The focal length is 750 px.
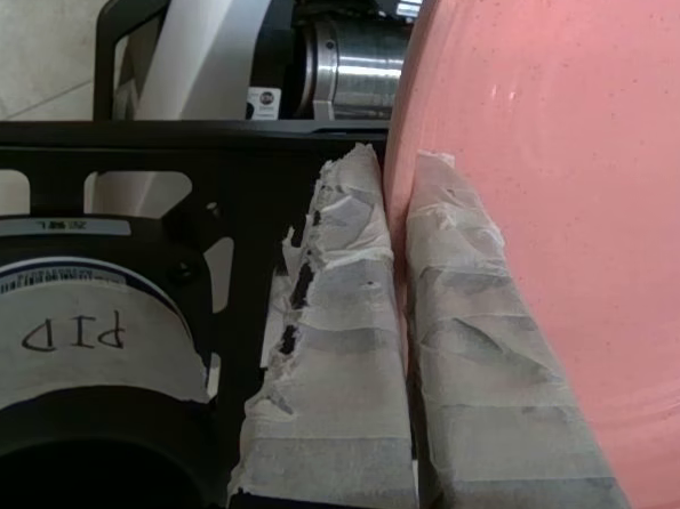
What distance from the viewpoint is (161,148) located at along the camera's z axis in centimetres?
23.6

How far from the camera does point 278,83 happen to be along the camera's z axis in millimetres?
731

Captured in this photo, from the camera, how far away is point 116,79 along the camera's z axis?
692 millimetres

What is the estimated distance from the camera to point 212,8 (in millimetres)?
644

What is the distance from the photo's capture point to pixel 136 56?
0.674m

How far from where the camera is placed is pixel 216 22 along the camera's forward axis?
2.132 ft

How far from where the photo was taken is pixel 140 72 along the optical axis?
2.226 ft

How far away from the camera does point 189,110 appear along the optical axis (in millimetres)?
676

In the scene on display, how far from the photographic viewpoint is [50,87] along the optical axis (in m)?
0.863
